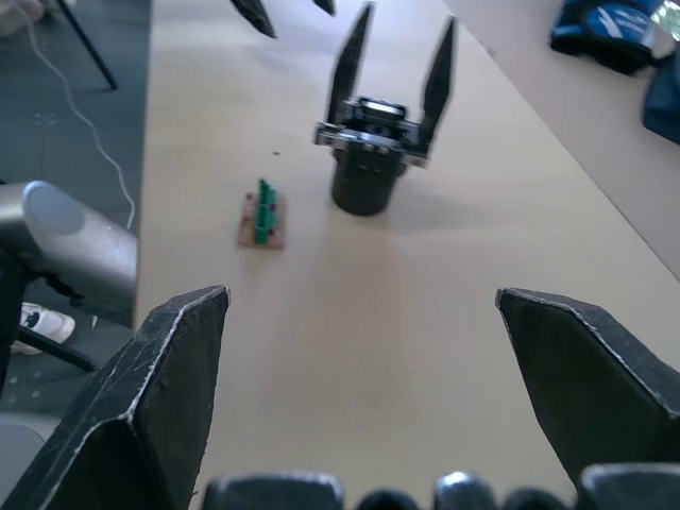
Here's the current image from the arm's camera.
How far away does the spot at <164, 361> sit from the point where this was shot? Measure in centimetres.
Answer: 6.5 centimetres.
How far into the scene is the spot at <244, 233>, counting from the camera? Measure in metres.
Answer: The spot at <244, 233> sits about 0.273 metres away.
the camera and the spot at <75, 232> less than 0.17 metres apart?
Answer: no
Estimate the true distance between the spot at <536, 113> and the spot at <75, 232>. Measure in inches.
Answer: 19.4 inches
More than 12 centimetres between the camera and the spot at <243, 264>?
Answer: yes
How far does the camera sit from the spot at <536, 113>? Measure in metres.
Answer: 0.448 metres from the camera.
